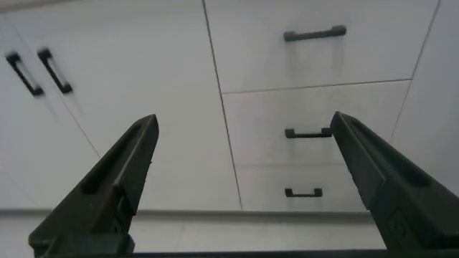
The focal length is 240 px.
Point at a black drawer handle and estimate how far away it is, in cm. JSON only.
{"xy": [338, 31], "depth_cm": 41.6}
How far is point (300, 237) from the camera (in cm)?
79.9
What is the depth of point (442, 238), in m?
0.063
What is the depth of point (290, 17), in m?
0.418
